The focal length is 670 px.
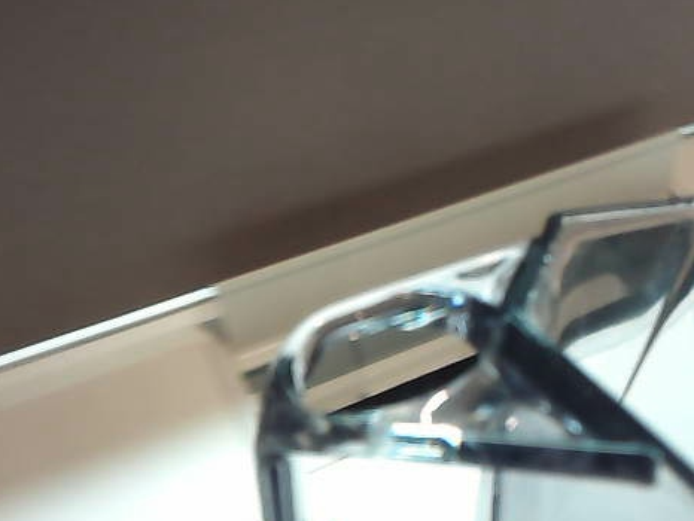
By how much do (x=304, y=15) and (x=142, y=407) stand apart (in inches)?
9.61

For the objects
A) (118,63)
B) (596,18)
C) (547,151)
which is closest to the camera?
(118,63)

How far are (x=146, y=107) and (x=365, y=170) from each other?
14.7 cm

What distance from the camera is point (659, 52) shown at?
482mm

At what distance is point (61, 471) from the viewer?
38.1 centimetres

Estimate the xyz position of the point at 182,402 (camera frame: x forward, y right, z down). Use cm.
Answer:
(41.2, -10.0, 8.7)

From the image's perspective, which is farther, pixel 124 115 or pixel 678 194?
pixel 678 194

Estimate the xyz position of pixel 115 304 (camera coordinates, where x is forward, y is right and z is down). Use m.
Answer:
(0.430, -0.146, 0.028)

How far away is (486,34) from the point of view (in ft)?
1.33

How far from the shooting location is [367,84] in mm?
393

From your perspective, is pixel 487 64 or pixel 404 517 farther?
pixel 487 64

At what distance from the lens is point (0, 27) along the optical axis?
294 mm

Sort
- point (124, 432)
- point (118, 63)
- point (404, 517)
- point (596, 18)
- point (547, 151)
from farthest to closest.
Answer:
point (547, 151)
point (596, 18)
point (124, 432)
point (404, 517)
point (118, 63)

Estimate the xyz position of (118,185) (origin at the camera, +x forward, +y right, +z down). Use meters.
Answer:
(0.373, -0.124, -0.041)

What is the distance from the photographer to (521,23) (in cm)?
41.0

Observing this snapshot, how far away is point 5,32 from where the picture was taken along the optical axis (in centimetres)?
29.6

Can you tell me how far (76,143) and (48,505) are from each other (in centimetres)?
19.4

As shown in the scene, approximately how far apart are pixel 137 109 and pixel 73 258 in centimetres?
10.2

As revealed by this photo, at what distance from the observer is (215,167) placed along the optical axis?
1.282 ft

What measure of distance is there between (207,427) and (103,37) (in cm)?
21.9

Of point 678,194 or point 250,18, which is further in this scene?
point 678,194

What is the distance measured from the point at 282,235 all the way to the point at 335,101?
0.328ft

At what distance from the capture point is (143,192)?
1.255ft
